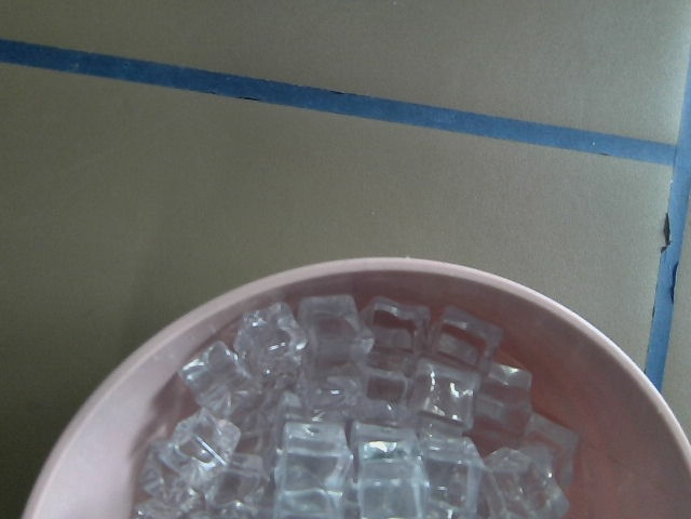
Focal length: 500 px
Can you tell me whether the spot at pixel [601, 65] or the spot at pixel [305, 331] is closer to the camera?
The spot at pixel [305, 331], it seems.

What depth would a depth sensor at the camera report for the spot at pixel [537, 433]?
19.1 cm, roughly.

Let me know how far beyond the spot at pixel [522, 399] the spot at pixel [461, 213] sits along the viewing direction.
Looks like 4.6 cm.

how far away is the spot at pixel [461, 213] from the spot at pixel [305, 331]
Around 10.3 cm.

